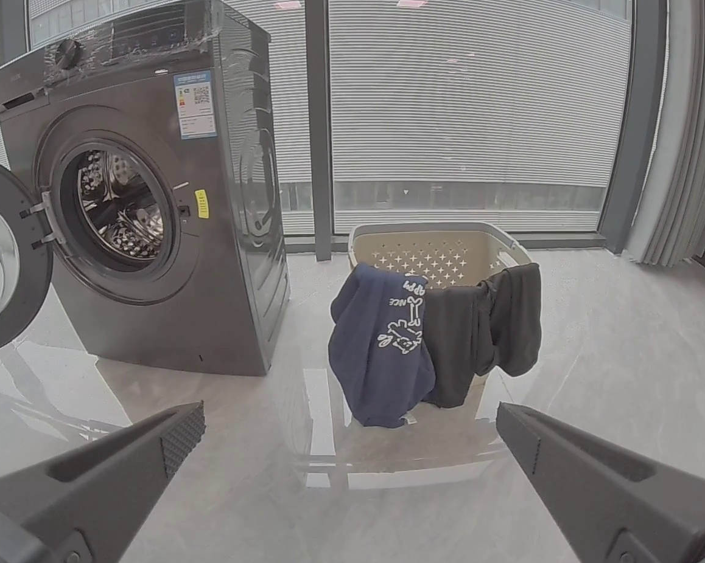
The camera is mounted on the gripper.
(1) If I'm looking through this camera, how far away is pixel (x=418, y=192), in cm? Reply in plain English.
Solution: Pixel (x=418, y=192) appears at a camera distance of 134.9 centimetres.
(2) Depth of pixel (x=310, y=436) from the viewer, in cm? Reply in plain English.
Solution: From where the picture was taken, pixel (x=310, y=436) is about 67.2 centimetres away.
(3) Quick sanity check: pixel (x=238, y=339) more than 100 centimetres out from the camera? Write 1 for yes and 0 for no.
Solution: 0
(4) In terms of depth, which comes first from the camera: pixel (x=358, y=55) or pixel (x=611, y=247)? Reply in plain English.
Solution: Of pixel (x=358, y=55) and pixel (x=611, y=247), nearest the camera position is pixel (x=358, y=55).
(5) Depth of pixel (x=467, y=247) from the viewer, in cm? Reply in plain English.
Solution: Looking through the camera, pixel (x=467, y=247) is about 81.0 centimetres away.
